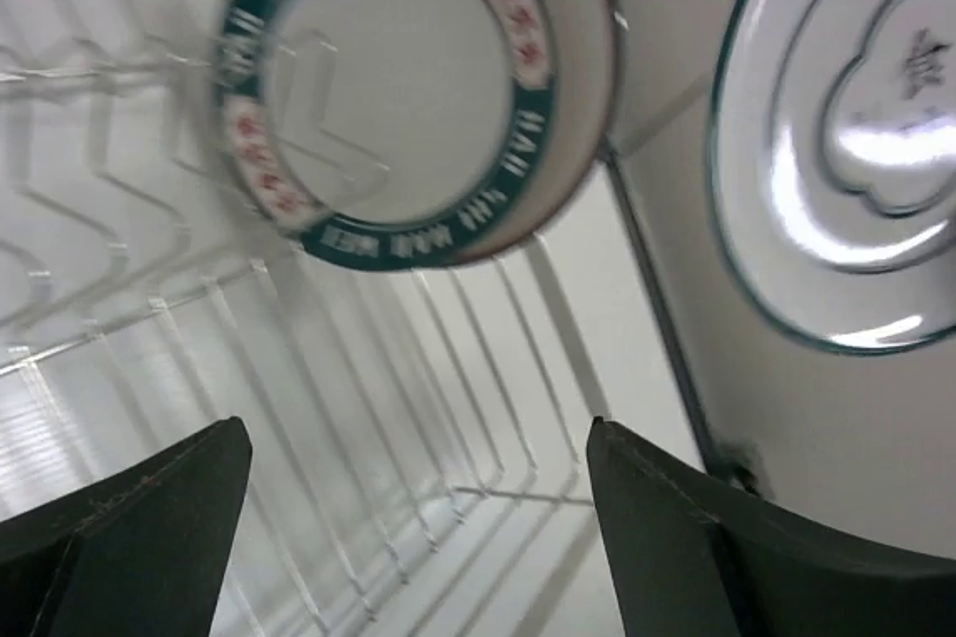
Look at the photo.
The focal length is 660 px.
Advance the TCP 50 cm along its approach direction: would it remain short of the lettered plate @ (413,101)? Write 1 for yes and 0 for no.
0

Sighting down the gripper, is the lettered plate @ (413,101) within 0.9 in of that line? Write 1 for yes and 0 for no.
0

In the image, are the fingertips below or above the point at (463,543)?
above

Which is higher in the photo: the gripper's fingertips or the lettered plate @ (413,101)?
the lettered plate @ (413,101)

